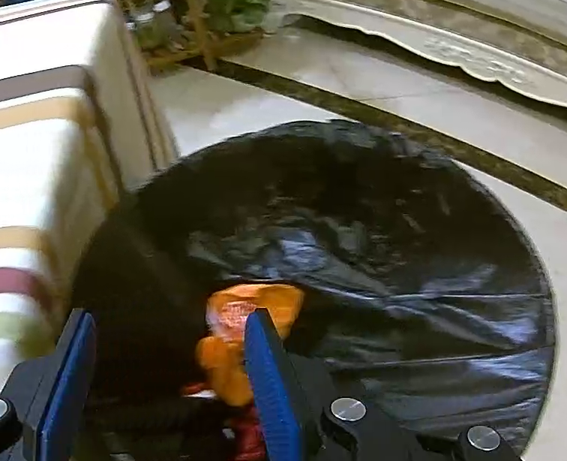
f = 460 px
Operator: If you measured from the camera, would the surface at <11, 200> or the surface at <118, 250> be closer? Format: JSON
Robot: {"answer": "surface at <11, 200>"}
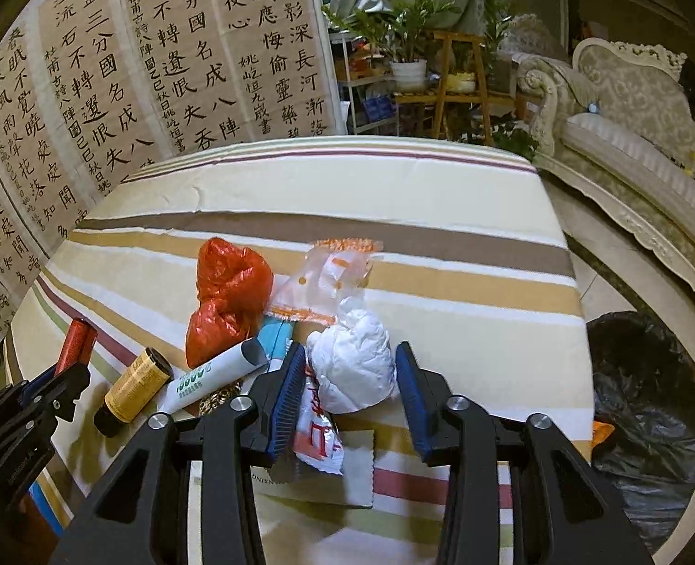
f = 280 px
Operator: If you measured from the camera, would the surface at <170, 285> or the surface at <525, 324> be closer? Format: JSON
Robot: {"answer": "surface at <525, 324>"}
